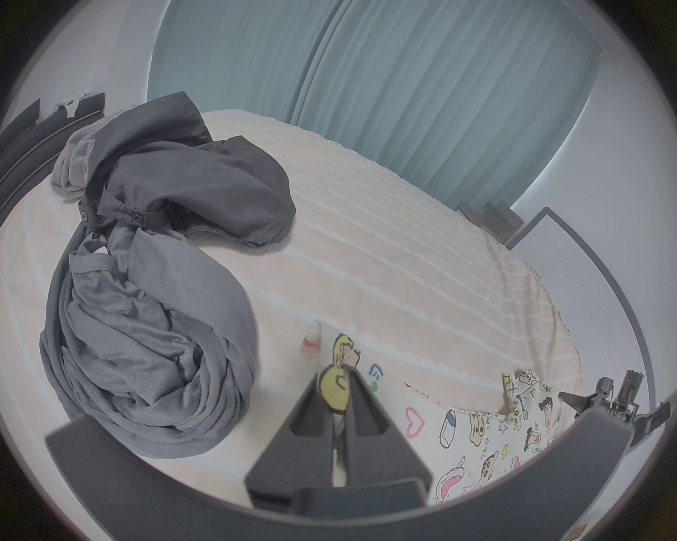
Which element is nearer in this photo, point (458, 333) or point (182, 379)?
point (182, 379)

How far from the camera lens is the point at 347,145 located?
1.078m

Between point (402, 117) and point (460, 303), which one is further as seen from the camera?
point (402, 117)

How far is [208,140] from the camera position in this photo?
0.198m

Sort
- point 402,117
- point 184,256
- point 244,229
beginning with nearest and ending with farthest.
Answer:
point 184,256 < point 244,229 < point 402,117

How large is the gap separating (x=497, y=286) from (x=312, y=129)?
52.41 inches

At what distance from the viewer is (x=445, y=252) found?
18.08 inches

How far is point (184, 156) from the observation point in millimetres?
140

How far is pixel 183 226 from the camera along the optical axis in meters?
0.159

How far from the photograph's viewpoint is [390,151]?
1056 millimetres

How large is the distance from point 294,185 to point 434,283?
35.0 centimetres

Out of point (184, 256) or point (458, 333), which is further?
point (458, 333)

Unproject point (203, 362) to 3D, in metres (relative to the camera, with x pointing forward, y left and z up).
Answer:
(0.091, 0.084, -0.057)

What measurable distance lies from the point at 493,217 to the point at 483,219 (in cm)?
8.3

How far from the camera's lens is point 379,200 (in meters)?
0.493

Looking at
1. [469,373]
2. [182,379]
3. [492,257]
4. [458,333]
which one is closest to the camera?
[182,379]

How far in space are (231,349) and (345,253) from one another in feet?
0.685

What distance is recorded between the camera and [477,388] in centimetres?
20.6

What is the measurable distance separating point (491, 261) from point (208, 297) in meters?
0.896

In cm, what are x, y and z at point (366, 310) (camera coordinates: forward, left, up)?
(22.6, -3.5, -4.9)

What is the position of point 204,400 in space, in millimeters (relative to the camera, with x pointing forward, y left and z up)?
(78, 78, -76)

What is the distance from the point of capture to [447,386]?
0.193 m

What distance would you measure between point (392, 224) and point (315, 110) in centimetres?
108.3
